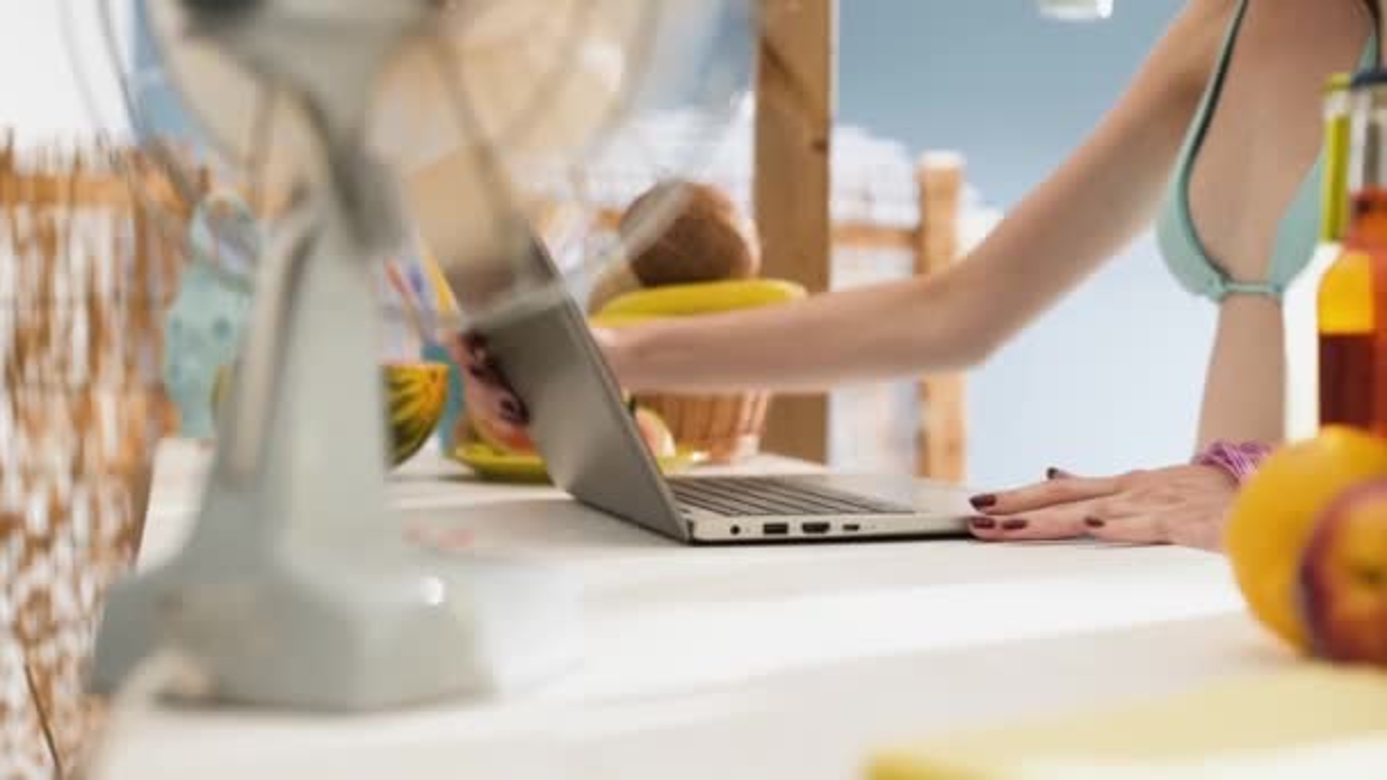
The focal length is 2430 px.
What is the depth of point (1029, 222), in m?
2.143
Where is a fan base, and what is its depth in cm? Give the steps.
Pixel: (347, 630)
Edge pixels: (101, 630), (576, 626)
Span in pixels = √((576 − 101)² + (630 − 626)²) = 475 px
True span ≈ 18.9 cm
Distance from the camera = focal length × true span ÷ span in pixels = 2430 × 18.9 ÷ 475 = 96.7 cm
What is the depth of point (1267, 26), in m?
2.020
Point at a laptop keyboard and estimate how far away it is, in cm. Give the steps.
Pixel: (774, 498)
Edge pixels: (671, 489), (913, 509)
Span in pixels = √((913 − 671)² + (509 − 489)²) = 243 px
True span ≈ 15.4 cm
Distance from the camera = focal length × true span ÷ span in pixels = 2430 × 15.4 ÷ 243 = 154.0 cm
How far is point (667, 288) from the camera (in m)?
2.227
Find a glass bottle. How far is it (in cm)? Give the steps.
Pixel: (1319, 265)
Edge pixels: (1292, 439), (1347, 74)
Span in pixels = √((1347 − 1292)² + (439 − 74)²) = 369 px
True span ≈ 19.0 cm
Distance from the camera = focal length × true span ÷ span in pixels = 2430 × 19.0 ÷ 369 = 125.1 cm
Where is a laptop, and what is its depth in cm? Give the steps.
Pixel: (633, 473)
Edge pixels: (450, 281), (966, 532)
Span in pixels = √((966 − 450)² + (532 − 281)²) = 574 px
True span ≈ 33.8 cm
Distance from the camera = focal length × true span ÷ span in pixels = 2430 × 33.8 ÷ 574 = 143.1 cm
